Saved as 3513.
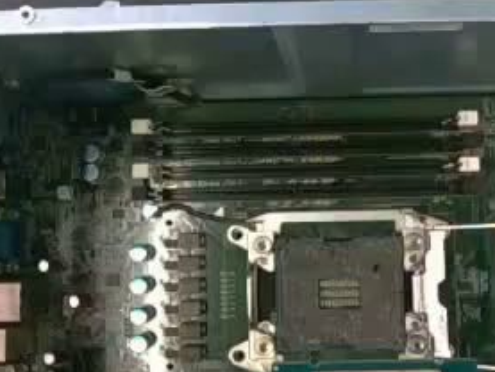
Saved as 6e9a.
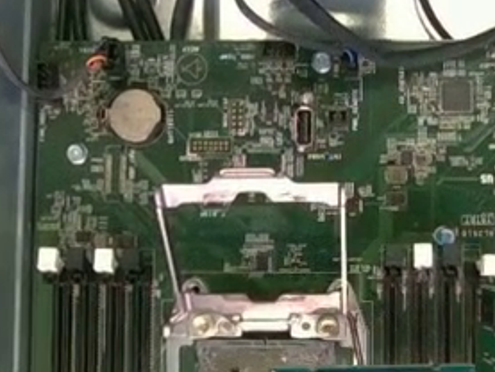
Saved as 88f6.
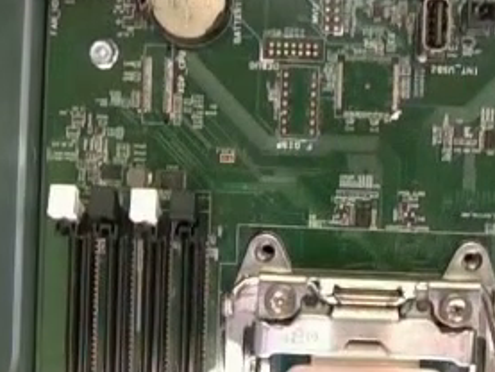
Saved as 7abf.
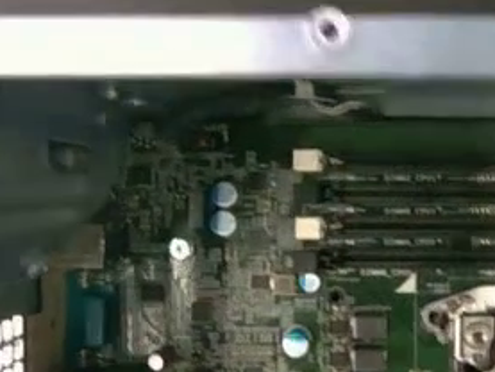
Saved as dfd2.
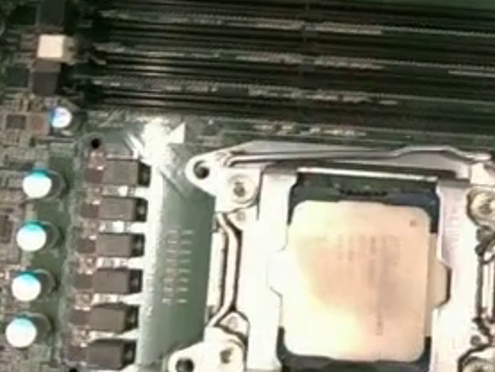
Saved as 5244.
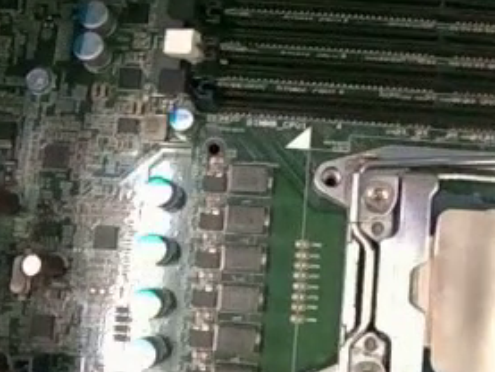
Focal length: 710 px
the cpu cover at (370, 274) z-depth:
18.0 cm
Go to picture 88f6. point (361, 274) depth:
18.9 cm
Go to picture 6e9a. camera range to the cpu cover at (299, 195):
26.5 cm
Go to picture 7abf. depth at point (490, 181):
21.8 cm
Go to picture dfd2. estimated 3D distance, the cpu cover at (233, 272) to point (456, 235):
6.3 cm
